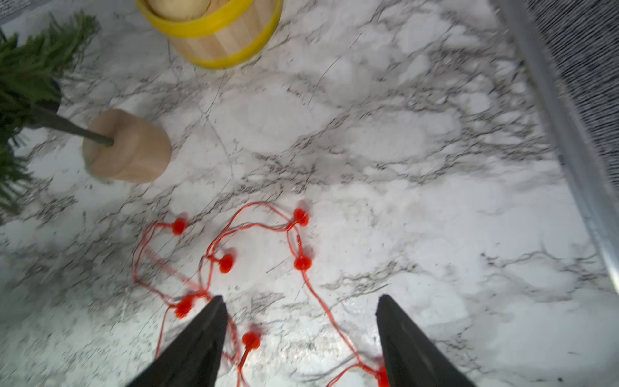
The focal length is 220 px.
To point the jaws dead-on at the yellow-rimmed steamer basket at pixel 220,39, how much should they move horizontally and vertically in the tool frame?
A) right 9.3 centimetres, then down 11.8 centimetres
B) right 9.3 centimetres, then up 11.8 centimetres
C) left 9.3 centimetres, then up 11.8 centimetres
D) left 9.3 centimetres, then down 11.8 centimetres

C

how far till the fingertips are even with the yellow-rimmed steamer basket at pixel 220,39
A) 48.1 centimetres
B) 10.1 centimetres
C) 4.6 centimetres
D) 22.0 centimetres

D

